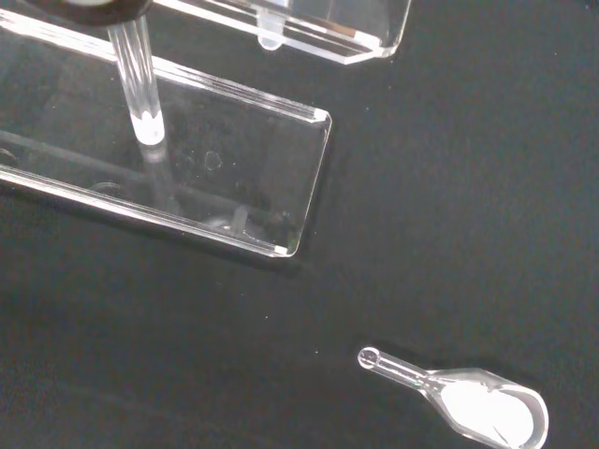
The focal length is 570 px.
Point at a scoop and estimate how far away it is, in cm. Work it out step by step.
Position in the image: (496, 412)
Endpoints: (357, 356), (547, 432)
Apparent size = sqrt((547 - 357)^2 + (432 - 356)^2) = 205 px
Physical size ≈ 10.8 cm
Distance = focal length * physical size / apparent size = 570 * 10.8 / 205 = 30.0 cm
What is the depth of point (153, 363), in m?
0.298
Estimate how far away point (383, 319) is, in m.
0.324
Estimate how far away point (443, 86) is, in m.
0.378
